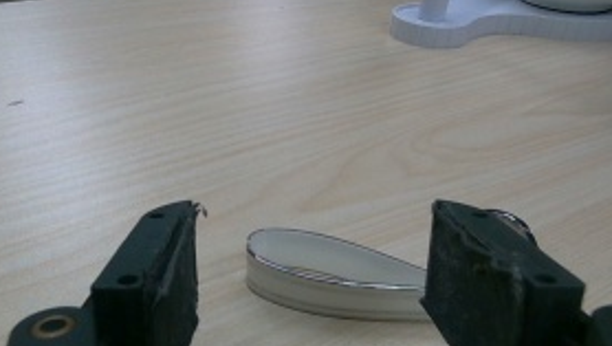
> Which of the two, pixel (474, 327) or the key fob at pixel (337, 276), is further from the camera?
The more distant is the key fob at pixel (337, 276).
